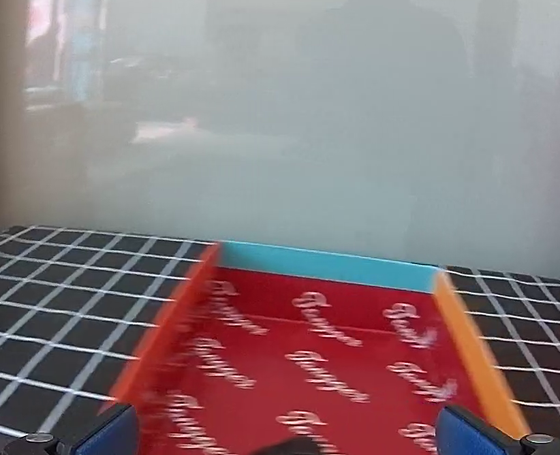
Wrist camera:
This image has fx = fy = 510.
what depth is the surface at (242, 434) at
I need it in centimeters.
The depth is 24.6cm.
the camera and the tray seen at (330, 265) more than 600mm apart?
no
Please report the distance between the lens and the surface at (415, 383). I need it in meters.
0.309m or so.
